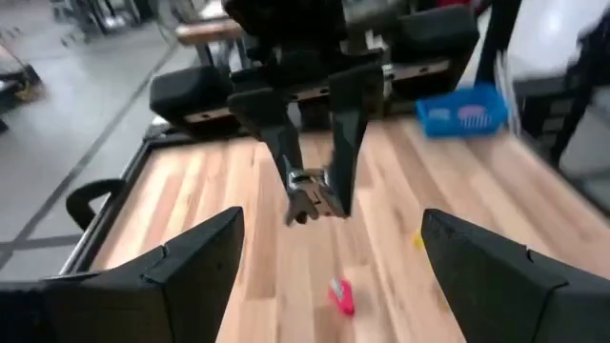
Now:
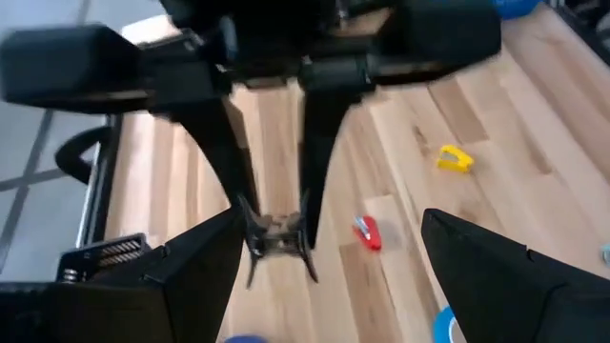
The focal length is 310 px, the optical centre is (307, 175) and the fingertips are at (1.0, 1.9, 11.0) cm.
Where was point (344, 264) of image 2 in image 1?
[316, 326]
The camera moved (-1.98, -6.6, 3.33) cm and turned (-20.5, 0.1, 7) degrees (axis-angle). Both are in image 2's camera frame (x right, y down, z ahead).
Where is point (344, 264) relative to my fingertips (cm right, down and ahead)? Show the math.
Match in image 1: (316, 326)
Lens distortion: small
Corrected for the turn = (316, 326) rotated by (20.5, -0.1, -7) degrees = (325, 203)
Shift in y = 203 − 264 = -61 px
Pixels from centre = 203 − 175 = 28 px
Depth = (focal length × move down − pixels from centre × move ahead) ÷ shift = (310 × (-6.6) − 28 × 3.33) ÷ (-61) = (-2046 − 93.24) ÷ (-61) = -2139.24 ÷ (-61) = 35.1 cm
Right of the camera = (x − centre x) × depth ÷ focal length = (344 − 307) × 35.1 ÷ 310 = 4.2 cm
Down from the camera = (y − centre y) × depth ÷ focal length = (264 − 175) × 35.1 ÷ 310 = 10.1 cm
Offset = (right, down, depth) − fingertips = (4.2, 10.1, 35.1) − (1.0, 1.9, 11.0) = (3.2, 8.2, 24.1) cm
Would closing now pinch that exact spot? no
